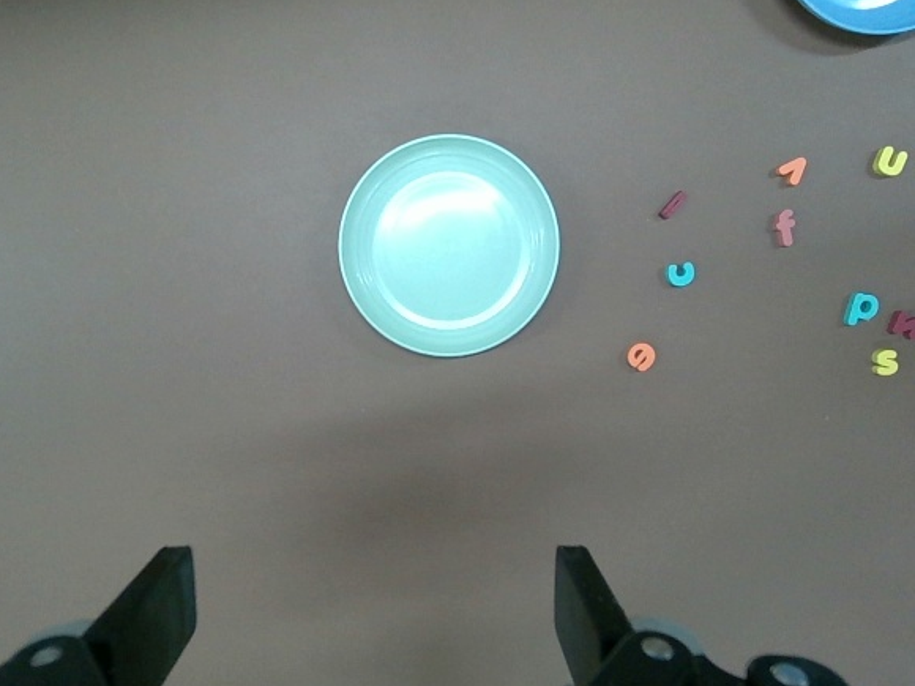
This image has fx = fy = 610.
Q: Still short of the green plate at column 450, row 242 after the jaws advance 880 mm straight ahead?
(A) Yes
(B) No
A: B
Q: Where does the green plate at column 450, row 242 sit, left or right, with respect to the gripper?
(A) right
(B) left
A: A
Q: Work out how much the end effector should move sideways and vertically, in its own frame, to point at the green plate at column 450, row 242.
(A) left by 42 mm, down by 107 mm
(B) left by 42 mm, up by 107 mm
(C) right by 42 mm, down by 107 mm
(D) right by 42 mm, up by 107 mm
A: D
